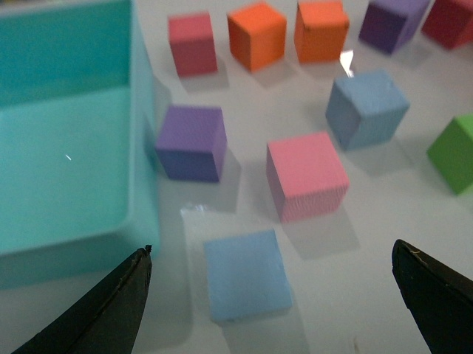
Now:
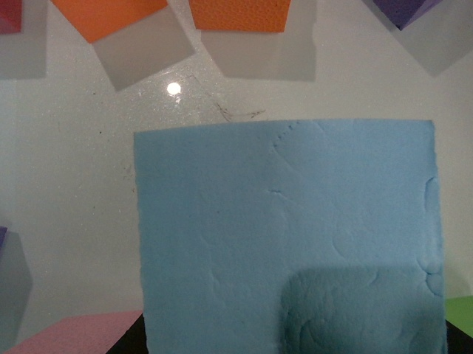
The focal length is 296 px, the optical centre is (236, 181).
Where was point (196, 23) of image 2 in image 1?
[299, 60]
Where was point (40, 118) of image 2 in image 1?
[229, 102]
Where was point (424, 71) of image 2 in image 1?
[407, 68]
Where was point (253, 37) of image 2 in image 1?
[324, 65]
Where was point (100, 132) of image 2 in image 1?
[262, 104]
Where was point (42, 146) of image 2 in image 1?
[233, 112]
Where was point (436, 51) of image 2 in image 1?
[409, 61]
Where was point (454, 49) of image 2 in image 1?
[417, 60]
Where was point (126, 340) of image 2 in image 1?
on the gripper
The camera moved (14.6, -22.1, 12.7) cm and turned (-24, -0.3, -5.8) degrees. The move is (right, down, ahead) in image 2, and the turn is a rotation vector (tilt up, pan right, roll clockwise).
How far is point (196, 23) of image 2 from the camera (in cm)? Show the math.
Match in image 1: (299, 60)
Lens distortion: small
Without the rotation = (299, 60) rotated by (24, 0.3, 5.8) degrees = (345, -117)
Disparity in x = 345 - 196 = 149 px
Pixels from centre = 345 - 236 = 109 px
Depth = (focal length * move right - pixels from centre * move ahead) / disparity = (296 * 14.6 - 109 * 12.7) / 149 = (4321.6 - 1384.3) / 149 = 2937.3 / 149 = 19.7 cm
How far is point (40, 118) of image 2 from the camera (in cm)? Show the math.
Match in image 1: (229, 102)
Lens distortion: small
Without the rotation = (229, 102) rotated by (24, 0.3, 5.8) degrees = (246, -58)
Disparity in x = 246 - 40 = 206 px
Pixels from centre = 246 - 236 = 10 px
Depth = (focal length * move right - pixels from centre * move ahead) / disparity = (296 * 14.6 - 10 * 12.7) / 206 = (4321.6 - 127) / 206 = 4194.6 / 206 = 20.4 cm
